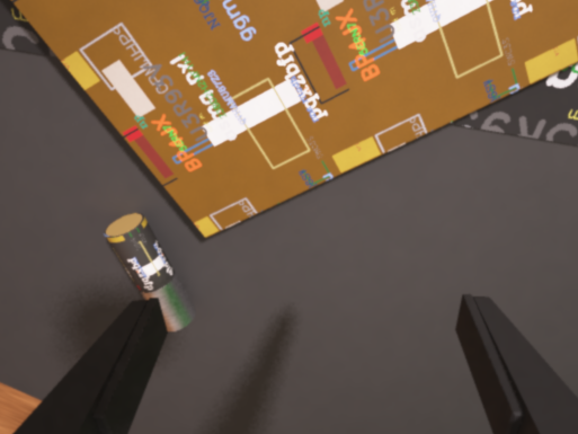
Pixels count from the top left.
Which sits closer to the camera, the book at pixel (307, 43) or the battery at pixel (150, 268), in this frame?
The book.
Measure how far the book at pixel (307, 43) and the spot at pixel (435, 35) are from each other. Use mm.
52mm.
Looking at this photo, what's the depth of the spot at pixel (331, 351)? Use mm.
293mm.
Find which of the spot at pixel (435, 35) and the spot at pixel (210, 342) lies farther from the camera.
The spot at pixel (210, 342).
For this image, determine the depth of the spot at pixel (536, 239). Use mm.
240mm.
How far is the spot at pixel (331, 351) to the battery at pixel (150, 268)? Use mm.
136mm.
